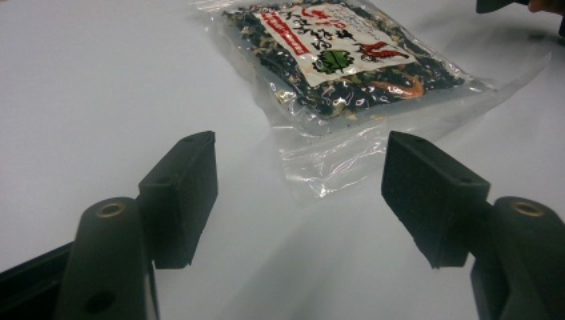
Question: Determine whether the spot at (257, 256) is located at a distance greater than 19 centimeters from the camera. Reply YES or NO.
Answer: NO

